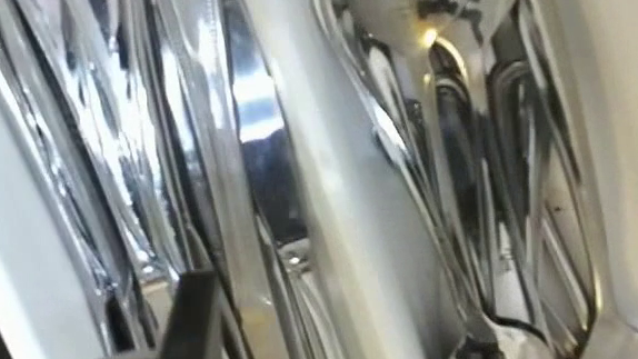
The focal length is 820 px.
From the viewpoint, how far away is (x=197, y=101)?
23.8 cm

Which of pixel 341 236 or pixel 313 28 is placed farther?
pixel 313 28

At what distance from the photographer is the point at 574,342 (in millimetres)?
250

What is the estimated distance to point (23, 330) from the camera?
0.213 m

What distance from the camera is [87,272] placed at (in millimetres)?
244

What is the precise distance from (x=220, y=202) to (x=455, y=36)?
83 millimetres

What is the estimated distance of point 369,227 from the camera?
0.750 feet

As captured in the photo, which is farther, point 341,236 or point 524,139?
point 524,139

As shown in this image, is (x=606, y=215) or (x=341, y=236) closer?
(x=341, y=236)

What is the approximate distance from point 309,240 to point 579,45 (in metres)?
0.095

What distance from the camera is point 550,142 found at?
24.4 centimetres

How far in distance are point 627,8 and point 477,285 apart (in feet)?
0.289

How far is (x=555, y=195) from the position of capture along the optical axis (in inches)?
9.70

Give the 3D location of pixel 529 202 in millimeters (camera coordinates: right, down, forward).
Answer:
(63, 7, 247)

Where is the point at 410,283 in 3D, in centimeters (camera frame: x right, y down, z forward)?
(2.7, 3.1, 24.4)

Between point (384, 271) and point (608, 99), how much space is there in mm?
81

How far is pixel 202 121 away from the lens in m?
0.239

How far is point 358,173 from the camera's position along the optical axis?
0.785 feet

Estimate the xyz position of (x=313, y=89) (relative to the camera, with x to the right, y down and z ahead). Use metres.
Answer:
(-0.001, -0.023, 0.209)

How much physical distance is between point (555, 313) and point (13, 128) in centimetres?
17.1

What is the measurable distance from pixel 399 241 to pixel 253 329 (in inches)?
2.06
